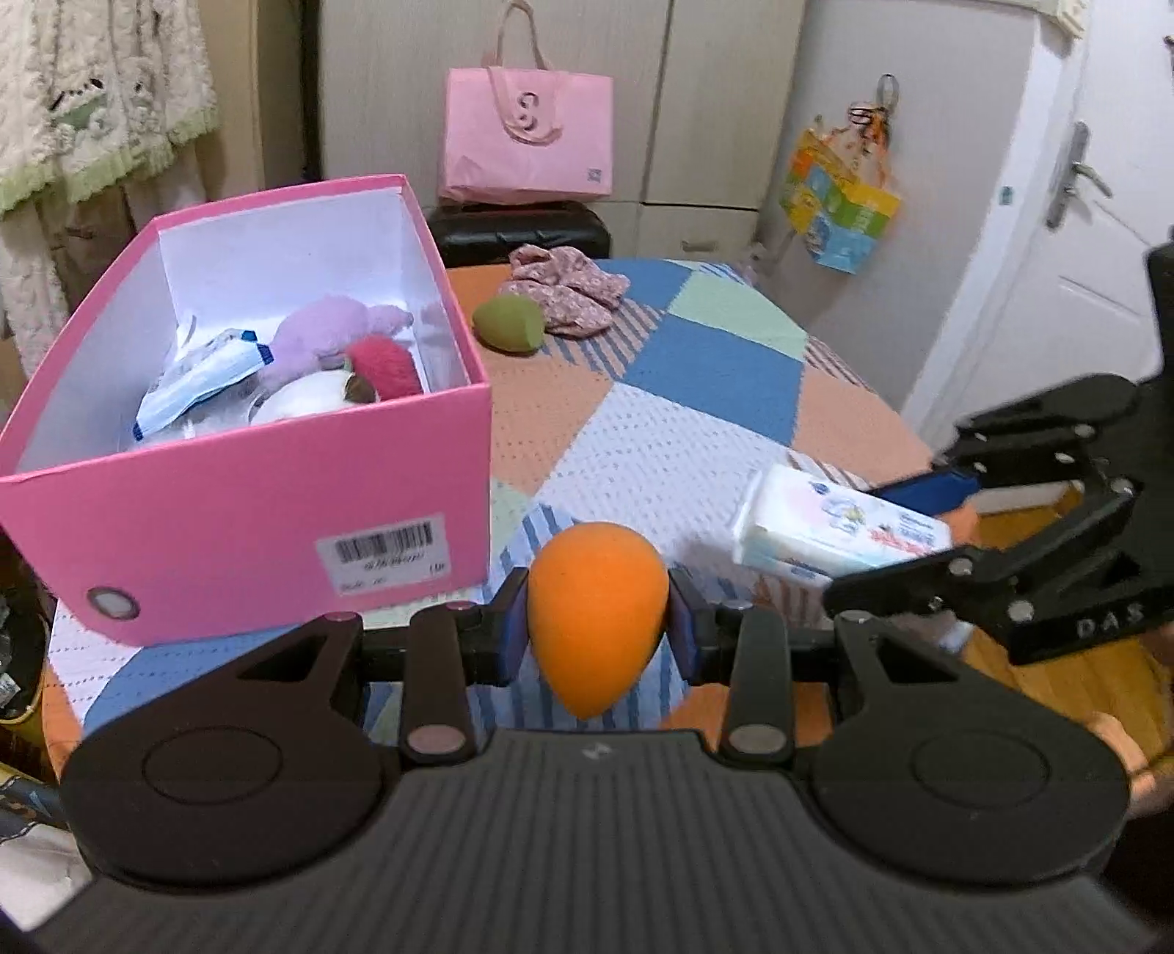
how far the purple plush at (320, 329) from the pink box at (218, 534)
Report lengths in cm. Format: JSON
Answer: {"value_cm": 20}
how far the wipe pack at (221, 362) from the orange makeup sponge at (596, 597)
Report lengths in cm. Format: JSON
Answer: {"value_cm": 23}
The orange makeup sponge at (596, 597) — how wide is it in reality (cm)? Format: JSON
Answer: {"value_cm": 3}
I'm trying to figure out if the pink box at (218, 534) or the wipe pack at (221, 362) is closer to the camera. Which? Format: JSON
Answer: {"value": "pink box"}
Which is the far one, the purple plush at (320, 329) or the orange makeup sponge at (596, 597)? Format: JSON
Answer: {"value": "purple plush"}
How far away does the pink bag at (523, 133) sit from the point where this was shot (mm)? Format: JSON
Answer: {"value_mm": 886}
